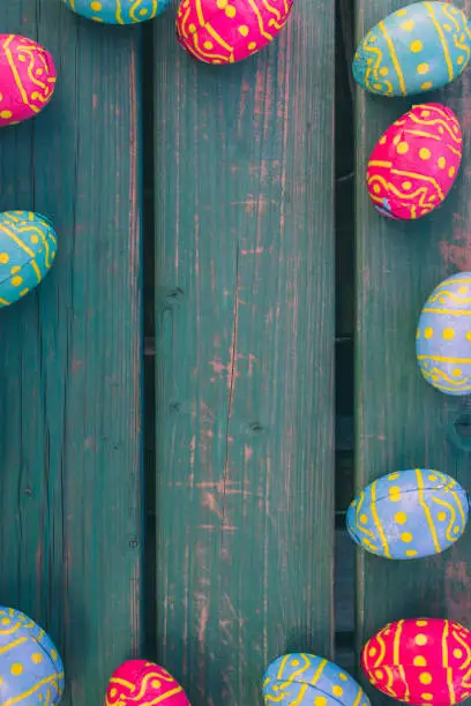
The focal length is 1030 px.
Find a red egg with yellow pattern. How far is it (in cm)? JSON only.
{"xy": [416, 163], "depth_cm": 41.4}
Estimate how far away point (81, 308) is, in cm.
45.4
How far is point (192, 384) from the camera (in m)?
0.455
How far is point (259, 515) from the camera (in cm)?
45.6
